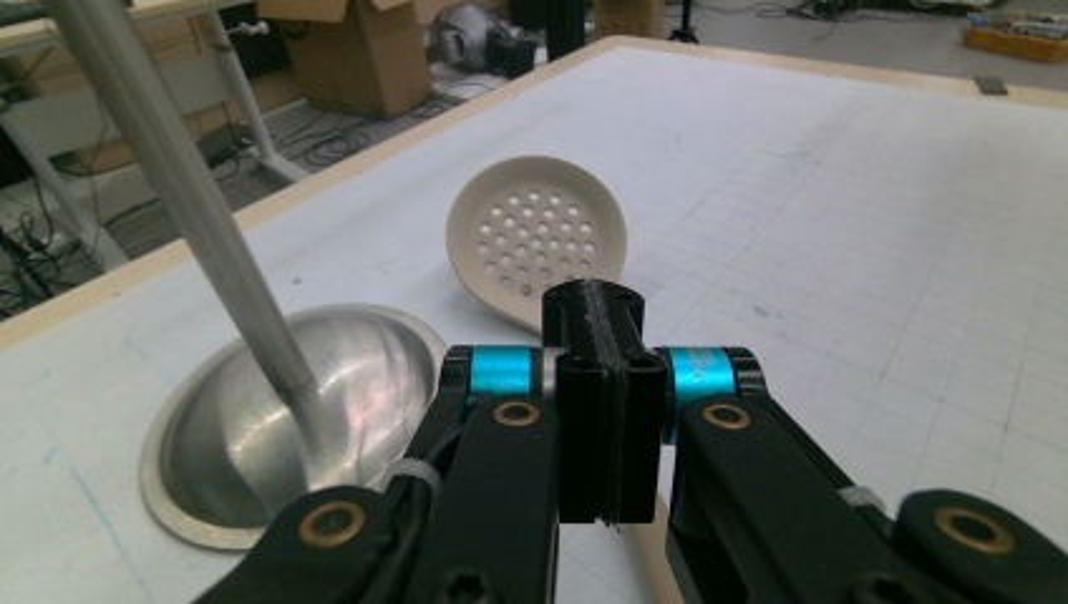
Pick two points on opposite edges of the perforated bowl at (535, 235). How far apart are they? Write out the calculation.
Real size: about 9.8 cm
Edge pixels: (465, 281), (605, 187)
Apparent size = sqrt((605 - 465)^2 + (281 - 187)^2) = 169 px
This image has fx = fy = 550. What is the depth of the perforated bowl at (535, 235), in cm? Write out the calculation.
Distance from the camera = focal length * real size / apparent size = 550 * 9.8 / 169 = 31.9 cm
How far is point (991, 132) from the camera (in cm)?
43.8
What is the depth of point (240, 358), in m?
0.291
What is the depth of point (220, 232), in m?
0.200
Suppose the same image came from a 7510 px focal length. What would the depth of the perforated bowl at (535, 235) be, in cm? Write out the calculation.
Distance from the camera = focal length * real size / apparent size = 7510 * 9.8 / 169 = 435.5 cm
